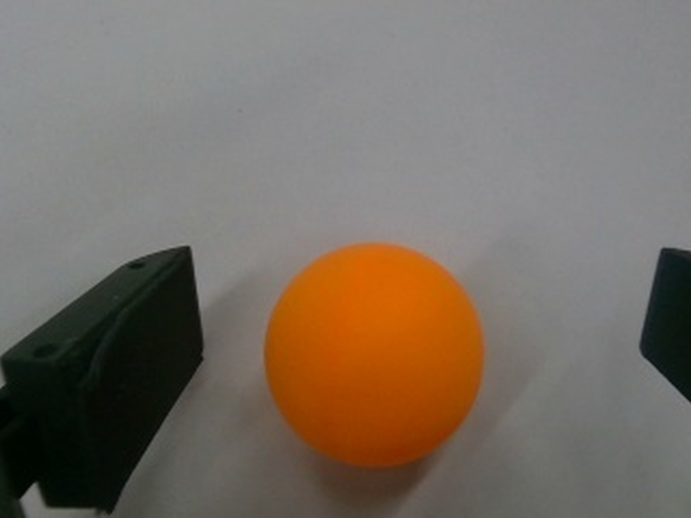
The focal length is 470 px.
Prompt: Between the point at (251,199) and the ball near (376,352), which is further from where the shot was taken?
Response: the point at (251,199)

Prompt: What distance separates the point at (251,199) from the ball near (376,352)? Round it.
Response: roughly 7cm

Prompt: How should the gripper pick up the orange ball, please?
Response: Gently, gripping both sides evenly.

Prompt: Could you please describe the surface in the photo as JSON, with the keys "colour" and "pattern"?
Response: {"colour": "pale grey or white", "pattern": "plain"}

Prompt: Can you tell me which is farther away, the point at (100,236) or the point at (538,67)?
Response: the point at (538,67)

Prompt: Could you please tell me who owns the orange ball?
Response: Sorry, the photo can't tell me.

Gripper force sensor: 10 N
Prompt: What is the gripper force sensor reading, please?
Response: The gripper force sensor reads 10 N.

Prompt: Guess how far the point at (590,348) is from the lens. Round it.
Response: roughly 12cm

